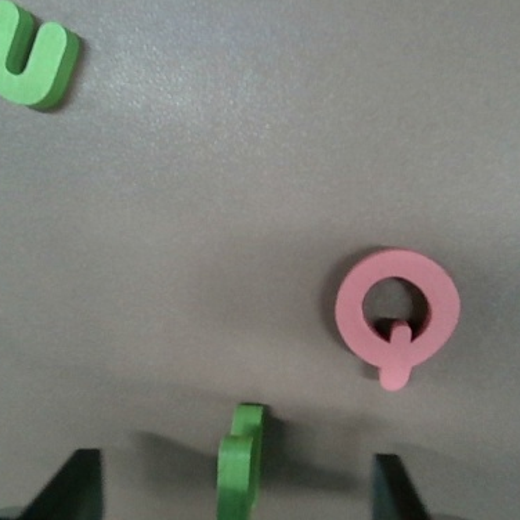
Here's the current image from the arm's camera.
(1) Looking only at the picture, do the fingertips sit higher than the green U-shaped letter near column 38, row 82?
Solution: no
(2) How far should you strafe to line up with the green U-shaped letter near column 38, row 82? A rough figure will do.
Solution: 0.05m to the left
